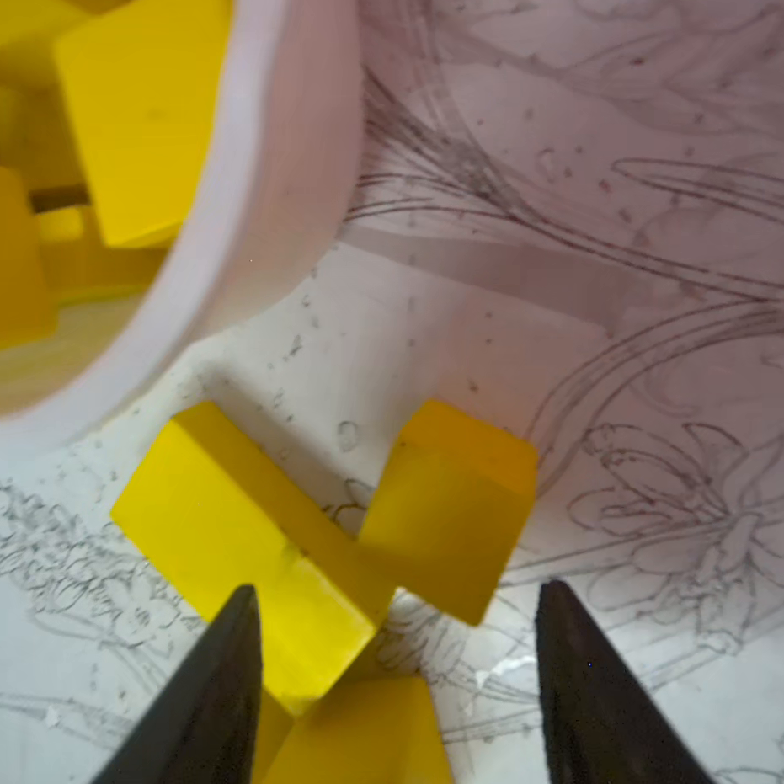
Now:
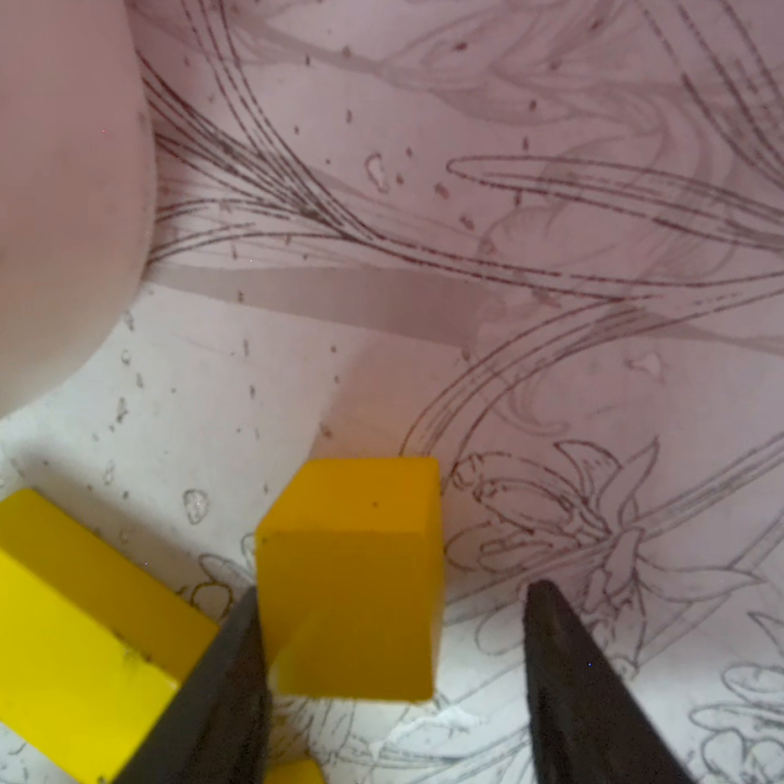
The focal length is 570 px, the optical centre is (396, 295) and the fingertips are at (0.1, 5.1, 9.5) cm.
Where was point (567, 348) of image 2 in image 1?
[706, 338]
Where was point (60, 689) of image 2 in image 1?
[227, 568]
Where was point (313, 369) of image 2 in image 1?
[468, 330]
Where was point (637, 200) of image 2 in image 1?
out of view
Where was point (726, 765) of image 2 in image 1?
out of view
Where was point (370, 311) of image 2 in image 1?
[525, 285]
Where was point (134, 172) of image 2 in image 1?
[352, 141]
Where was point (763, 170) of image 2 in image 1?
out of view
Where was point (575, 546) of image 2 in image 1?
[693, 521]
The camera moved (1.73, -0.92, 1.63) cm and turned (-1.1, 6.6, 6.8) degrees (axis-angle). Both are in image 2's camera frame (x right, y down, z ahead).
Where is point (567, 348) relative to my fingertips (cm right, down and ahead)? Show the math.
Same point in image 1: (706, 338)
Lens distortion: small
With the camera's turn undone = (706, 338) rotated by (1.1, -6.6, -6.8) degrees = (628, 294)
Parallax in x = 628 - 567 = 61 px
Pixels from centre = 628 - 396 = 232 px
Depth = (focal length × move right - pixels from centre × move ahead) / parallax = (570 × 1.73 - 232 × 1.63) / 61 = (986.1 - 378.16) / 61 = 607.94 / 61 = 10.0 cm
Right of the camera = (x - centre x) × depth / focal length = (567 - 396) × 10.0 / 570 = 3.0 cm
Down from the camera = (y - centre y) × depth / focal length = (348 - 295) × 10.0 / 570 = 0.9 cm
From the fingertips = (right, down, depth) - fingertips = (3.0, 0.9, 10.0) - (0.1, 5.1, 9.5) = (2.9, -4.2, 0.5) cm
Is that point where the fingertips would close? no
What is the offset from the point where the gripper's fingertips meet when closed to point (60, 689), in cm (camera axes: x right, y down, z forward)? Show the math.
Same point in image 1: (227, 568)
Lens distortion: small
With the camera's turn undone = (227, 568) rotated by (1.1, -6.6, -6.8) degrees = (189, 587)
Parallax in x = 189 - 60 = 129 px
Pixels from centre = 189 - 396 = -207 px
Depth = (focal length × move right - pixels from centre × move ahead) / parallax = (570 × 1.73 - (-207) × 1.63) / 129 = (986.1 - (-337.41)) / 129 = 1323.51 / 129 = 10.3 cm
Right of the camera ≈ -6.1 cm
Down from the camera ≈ 6.7 cm
From the fingertips = (right, down, depth) - fingertips = (-6.1, 6.7, 10.3) - (0.1, 5.1, 9.5) = (-6.2, 1.6, 0.8) cm
Is that point where the fingertips would close? no
